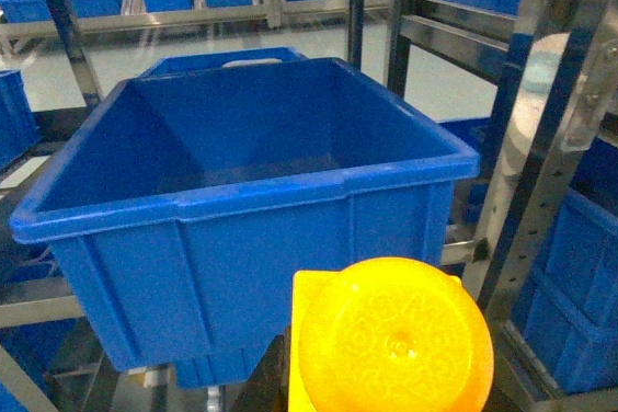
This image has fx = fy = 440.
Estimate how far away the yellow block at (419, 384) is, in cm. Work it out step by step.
True size ≈ 3.1 cm
Edge pixels: (290, 379), (490, 388)
Size in pixels = √((490 - 290)² + (388 - 379)²) = 200 px
Distance = focal length · true size / size in pixels = 440 · 3.1 / 200 = 6.8 cm
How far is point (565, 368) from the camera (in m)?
0.750
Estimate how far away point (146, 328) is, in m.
0.385
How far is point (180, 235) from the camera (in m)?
0.335
